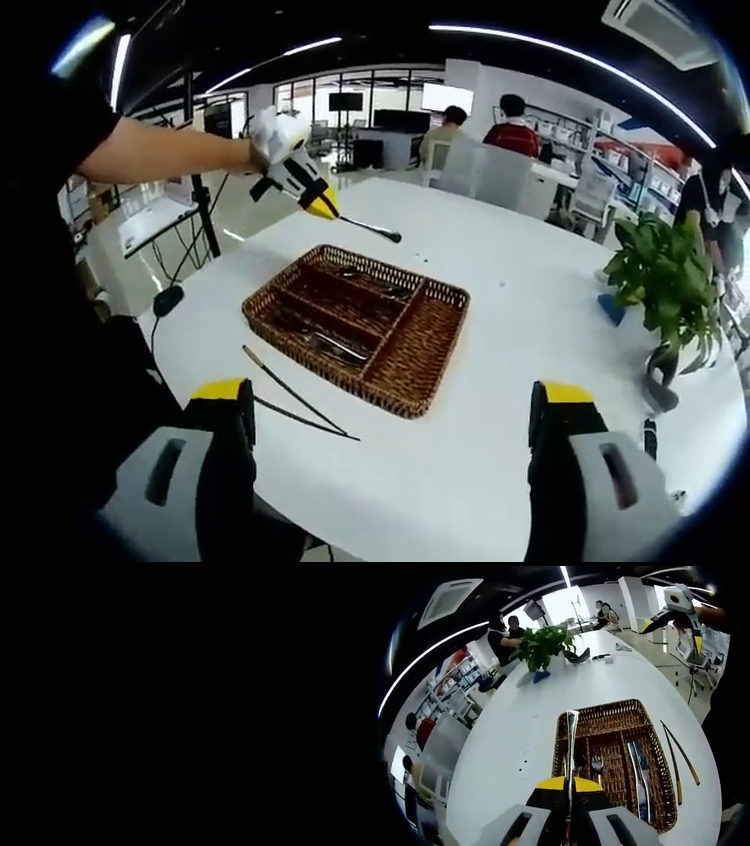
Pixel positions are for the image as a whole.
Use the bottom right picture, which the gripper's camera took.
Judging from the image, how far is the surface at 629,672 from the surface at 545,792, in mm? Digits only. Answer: 585
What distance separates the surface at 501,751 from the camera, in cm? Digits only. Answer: 42.3
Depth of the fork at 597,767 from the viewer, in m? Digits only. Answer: 0.263
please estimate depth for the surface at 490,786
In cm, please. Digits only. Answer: 32.3
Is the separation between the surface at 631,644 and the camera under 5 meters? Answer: Yep.
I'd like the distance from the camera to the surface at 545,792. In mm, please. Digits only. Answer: 76
